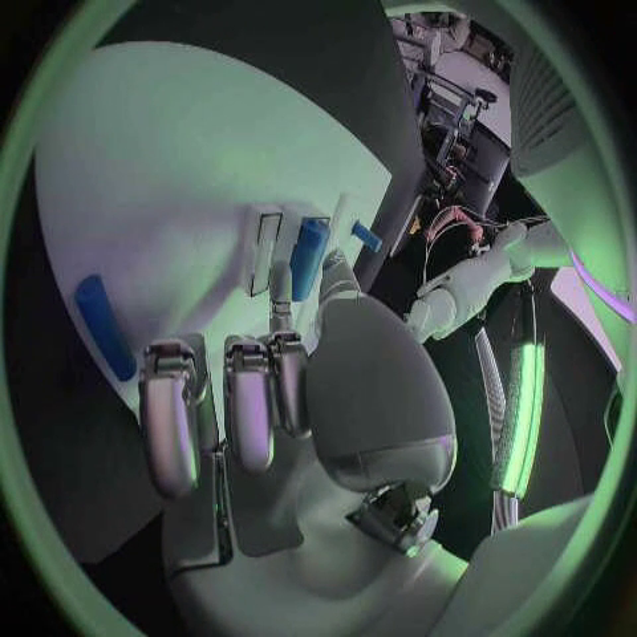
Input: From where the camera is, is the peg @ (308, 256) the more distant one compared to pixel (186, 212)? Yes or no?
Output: Yes.
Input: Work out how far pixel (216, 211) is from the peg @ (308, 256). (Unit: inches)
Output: 3.0 in.
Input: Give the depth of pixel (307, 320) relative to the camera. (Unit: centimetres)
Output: 29.7 cm.
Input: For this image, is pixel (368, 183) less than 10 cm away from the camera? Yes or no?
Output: No.
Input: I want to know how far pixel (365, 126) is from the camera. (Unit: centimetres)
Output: 14.0 cm.
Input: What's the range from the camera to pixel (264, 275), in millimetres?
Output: 134 mm.
